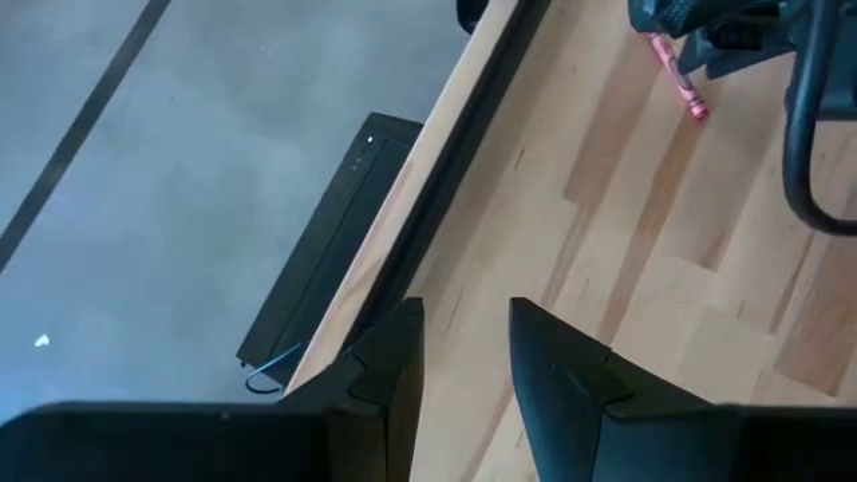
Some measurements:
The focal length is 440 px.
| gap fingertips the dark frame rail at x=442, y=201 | 8 inches |
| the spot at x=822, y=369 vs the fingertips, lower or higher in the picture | lower |
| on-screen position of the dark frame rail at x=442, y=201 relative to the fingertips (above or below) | above |
